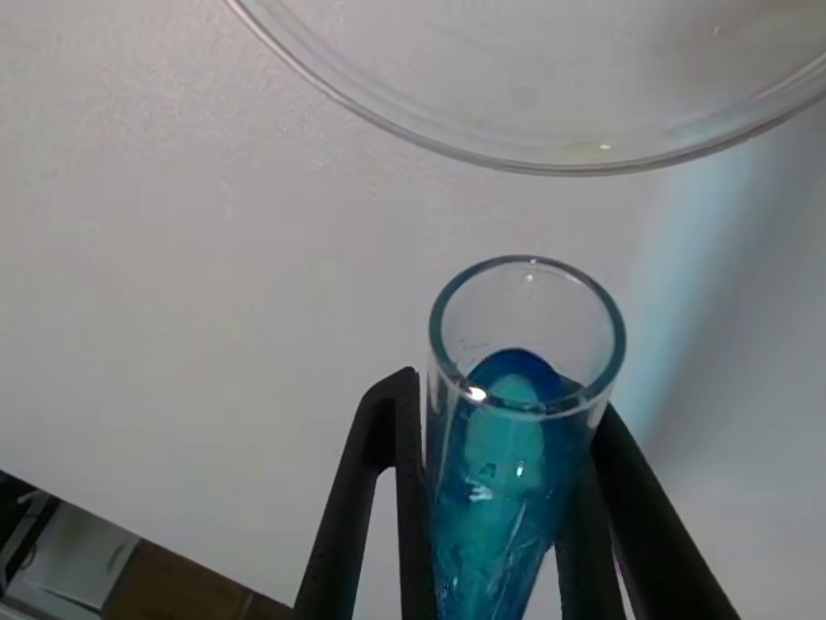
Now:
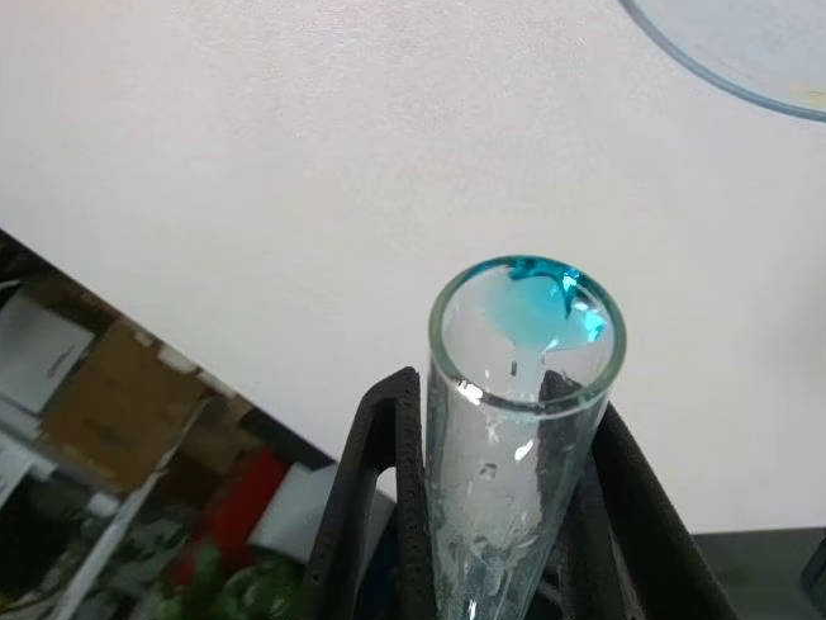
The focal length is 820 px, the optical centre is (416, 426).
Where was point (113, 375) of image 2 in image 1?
[165, 560]
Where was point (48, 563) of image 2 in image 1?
out of view
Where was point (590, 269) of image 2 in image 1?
hidden
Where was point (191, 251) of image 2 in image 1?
[123, 441]
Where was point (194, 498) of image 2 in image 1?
out of view
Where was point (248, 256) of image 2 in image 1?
[174, 437]
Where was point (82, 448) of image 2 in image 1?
out of view
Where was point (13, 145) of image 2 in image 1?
out of view
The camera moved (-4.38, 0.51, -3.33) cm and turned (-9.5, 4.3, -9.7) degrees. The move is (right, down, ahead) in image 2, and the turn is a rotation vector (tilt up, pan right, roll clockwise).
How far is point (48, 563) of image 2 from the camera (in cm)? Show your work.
Same point in image 1: out of view, so can't triangulate
Depth by eye ≈ 279.6 cm
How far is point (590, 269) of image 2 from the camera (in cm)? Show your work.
Same point in image 1: hidden, so can't triangulate
Depth by eye ≈ 25.2 cm
